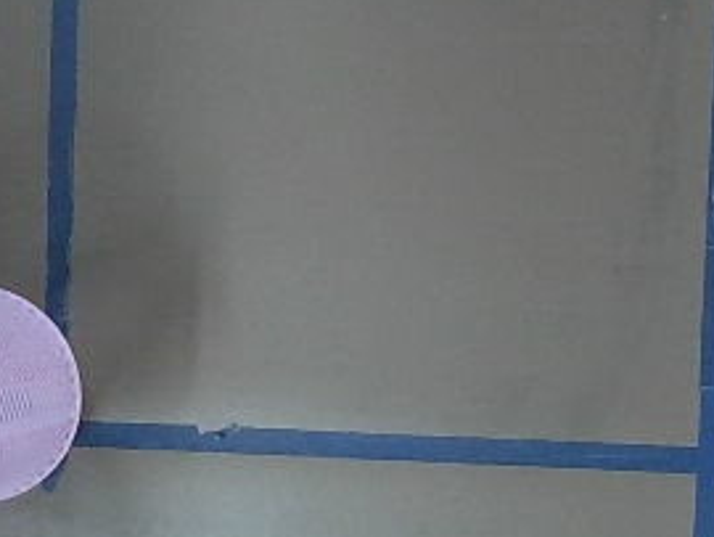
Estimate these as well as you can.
Estimate the distance from the camera to the spot at pixel <450, 493>.
Options: 178.9 cm | 45.1 cm | 89.8 cm | 22.7 cm

45.1 cm

I want to know how far the spot at pixel <387, 30> is from the camera.
Options: 24.8 cm | 13.3 cm | 46.0 cm | 7.2 cm

46.0 cm

What is the Euclidean distance between the spot at pixel <54, 14> and the spot at pixel <450, 493>?
Options: 9.4 cm | 23.0 cm | 6.0 cm | 14.7 cm

23.0 cm

Distance of the spot at pixel <138, 448> from the lens?
Options: 27.4 cm | 79.8 cm | 16.1 cm | 46.8 cm

46.8 cm

What's the depth to the spot at pixel <54, 14>?
Options: 47.7 cm | 89.0 cm

47.7 cm

I'm checking: the spot at pixel <564, 56> further than 90 cm from the camera?
Options: No | Yes

No

What is the true 3D distance from the spot at pixel <583, 41> to the spot at pixel <643, 519>?
Options: 9.0 cm | 17.6 cm

17.6 cm

